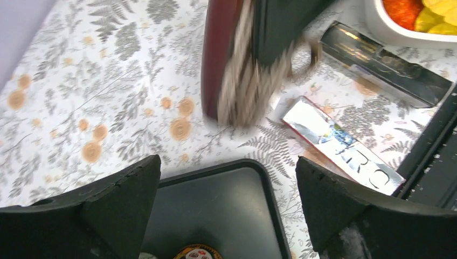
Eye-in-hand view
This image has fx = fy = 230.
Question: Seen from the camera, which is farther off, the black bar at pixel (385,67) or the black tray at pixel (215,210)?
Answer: the black tray

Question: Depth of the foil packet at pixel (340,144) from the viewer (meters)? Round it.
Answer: about 0.34 m

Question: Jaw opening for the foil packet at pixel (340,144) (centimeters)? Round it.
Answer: about 5 cm

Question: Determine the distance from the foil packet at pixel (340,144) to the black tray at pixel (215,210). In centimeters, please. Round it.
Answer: about 23 cm

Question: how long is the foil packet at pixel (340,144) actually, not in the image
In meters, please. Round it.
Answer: about 0.19 m

